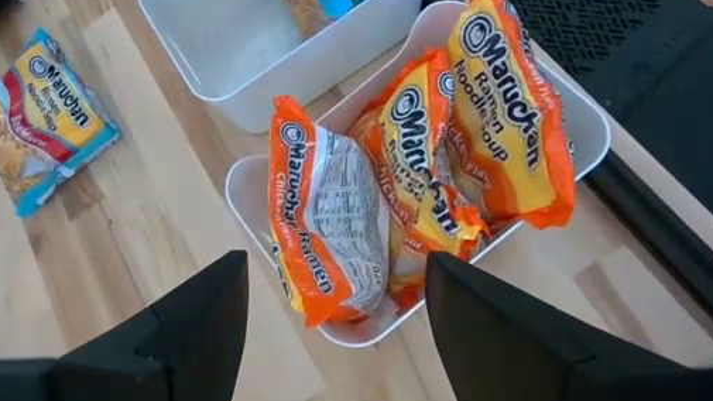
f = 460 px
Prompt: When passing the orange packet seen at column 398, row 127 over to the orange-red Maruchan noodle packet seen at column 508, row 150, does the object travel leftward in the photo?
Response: no

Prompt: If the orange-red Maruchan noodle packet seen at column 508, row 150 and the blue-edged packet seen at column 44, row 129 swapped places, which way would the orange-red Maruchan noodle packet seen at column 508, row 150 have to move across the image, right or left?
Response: left

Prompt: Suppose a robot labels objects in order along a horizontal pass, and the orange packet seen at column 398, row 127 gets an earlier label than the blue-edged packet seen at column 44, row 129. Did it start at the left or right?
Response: right

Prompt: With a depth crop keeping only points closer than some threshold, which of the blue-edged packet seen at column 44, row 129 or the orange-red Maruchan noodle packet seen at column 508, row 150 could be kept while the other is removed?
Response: the orange-red Maruchan noodle packet

